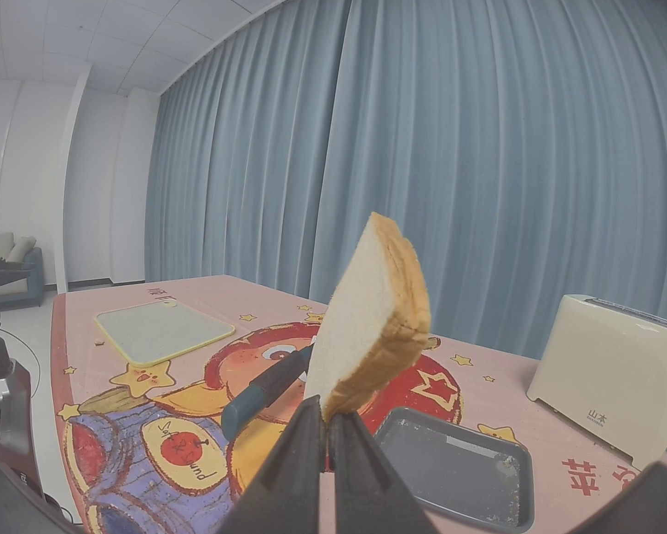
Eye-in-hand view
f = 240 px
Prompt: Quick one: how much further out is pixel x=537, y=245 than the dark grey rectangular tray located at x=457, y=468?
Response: My estimate is 584 millimeters.

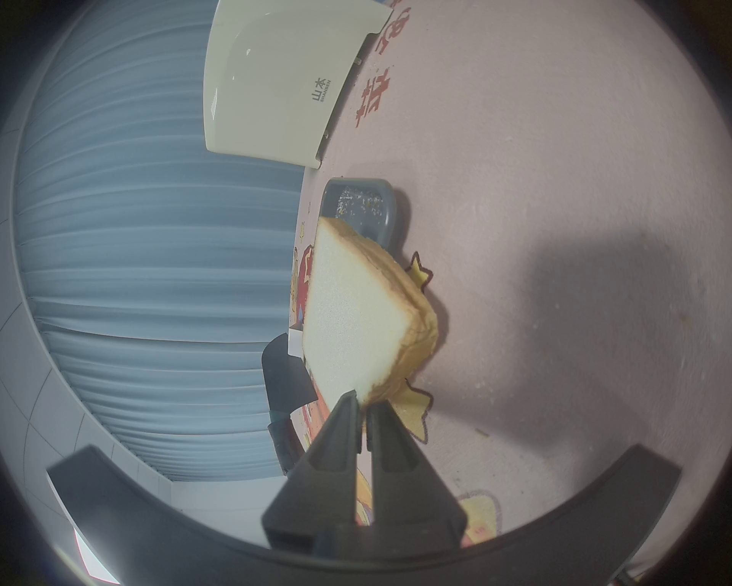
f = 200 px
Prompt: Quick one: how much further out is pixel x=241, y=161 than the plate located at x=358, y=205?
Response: My estimate is 532 millimeters.

